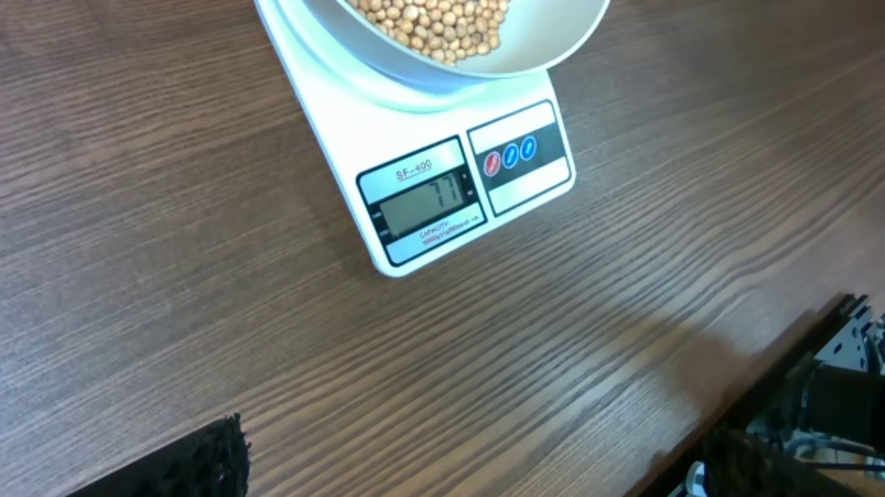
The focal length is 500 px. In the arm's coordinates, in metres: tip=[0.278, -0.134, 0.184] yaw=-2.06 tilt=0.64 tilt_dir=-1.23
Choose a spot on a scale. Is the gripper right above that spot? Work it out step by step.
Scale: pixel (447, 160)
Going straight down, the gripper lands at: (324, 335)
Error right in the image ≈ 0.064 m
Error up in the image ≈ 0.101 m
Image right, in the arm's axes = (cos(yaw), sin(yaw)) = (cos(-2.06), sin(-2.06)) = (-0.470, -0.883)
Image up, in the arm's axes = (-sin(yaw), cos(yaw)) = (0.883, -0.470)
Move = error right × image right + error up × image up = 0.064 × (-0.470, -0.883) + 0.101 × (0.883, -0.470) = (0.059, -0.104) m
Target = tip + move = (0.278, -0.134) + (0.059, -0.104) = (0.337, -0.238) m
Length of the move = √(0.059² + (-0.104)²) = 0.120 m
Lined up (within 0.02 m)? 0.120 ≥ 0.02, so no
